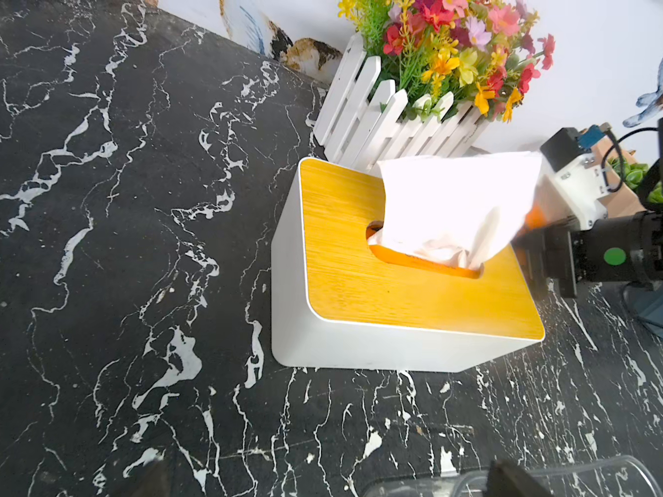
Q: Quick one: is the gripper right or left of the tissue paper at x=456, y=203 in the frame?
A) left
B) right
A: A
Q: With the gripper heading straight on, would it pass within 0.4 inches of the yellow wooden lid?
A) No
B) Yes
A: A
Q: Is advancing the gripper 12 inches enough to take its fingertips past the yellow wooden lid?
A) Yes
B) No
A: A
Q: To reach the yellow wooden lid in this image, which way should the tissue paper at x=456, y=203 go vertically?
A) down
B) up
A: A
